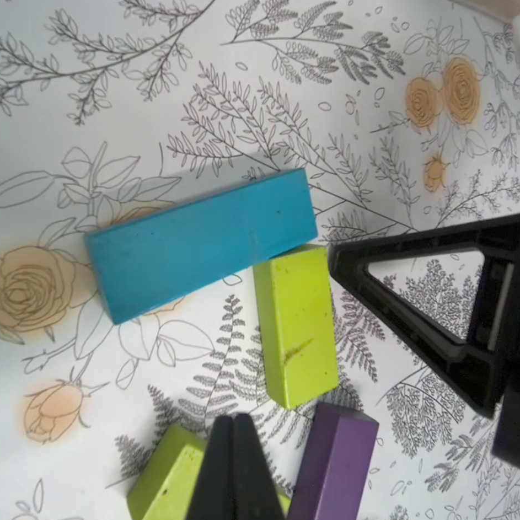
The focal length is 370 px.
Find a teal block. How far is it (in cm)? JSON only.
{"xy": [202, 241], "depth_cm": 13.3}
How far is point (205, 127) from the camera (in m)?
0.149
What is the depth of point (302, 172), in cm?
15.4
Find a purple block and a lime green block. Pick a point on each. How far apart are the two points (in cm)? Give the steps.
Purple block: at (334, 472), depth: about 16.7 cm
Lime green block: at (298, 327), depth: about 15.5 cm
Difference in the image plane: about 6.7 cm
Depth difference = 16.7 - 15.5 = 1.2 cm
Total distance = sqrt(difference in the image plane^2 + depth difference^2) = sqrt(6.7^2 + 1.2^2) = 6.8 cm
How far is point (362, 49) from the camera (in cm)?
18.9
